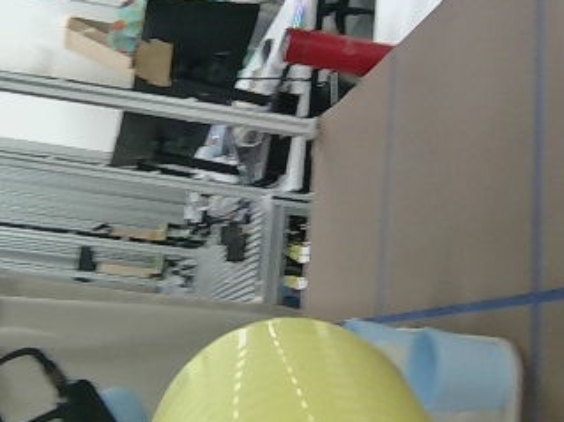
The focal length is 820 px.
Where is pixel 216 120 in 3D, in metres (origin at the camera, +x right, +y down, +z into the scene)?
(-0.123, -0.169, 1.524)

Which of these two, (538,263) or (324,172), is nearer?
(538,263)

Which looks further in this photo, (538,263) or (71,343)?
(71,343)

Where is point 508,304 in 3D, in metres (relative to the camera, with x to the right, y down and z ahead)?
(0.217, 0.089, 0.800)

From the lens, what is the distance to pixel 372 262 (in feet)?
3.915

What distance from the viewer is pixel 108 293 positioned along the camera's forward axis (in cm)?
199.7

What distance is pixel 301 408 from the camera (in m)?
0.187

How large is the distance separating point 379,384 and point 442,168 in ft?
2.650

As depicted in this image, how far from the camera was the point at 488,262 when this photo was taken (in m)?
0.845

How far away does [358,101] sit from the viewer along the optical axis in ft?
4.459

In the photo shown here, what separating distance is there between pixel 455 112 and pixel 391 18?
0.634 m

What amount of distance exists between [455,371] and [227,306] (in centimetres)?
134.8

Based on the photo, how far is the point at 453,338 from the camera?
0.751 m

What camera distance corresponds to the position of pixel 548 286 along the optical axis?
0.734 metres

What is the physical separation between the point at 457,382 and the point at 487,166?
9.98 inches

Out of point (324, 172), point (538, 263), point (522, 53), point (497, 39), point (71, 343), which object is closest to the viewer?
point (538, 263)

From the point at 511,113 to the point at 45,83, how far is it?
0.923 meters

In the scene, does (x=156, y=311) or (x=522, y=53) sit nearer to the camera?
(x=522, y=53)

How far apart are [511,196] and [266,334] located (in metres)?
0.634

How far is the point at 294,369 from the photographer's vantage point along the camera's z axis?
0.204m

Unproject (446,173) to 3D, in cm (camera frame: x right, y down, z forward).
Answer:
(19.5, -4.4, 97.5)

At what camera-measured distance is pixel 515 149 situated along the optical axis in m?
0.820

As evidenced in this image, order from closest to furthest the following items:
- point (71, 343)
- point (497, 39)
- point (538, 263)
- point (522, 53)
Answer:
point (538, 263) < point (522, 53) < point (497, 39) < point (71, 343)
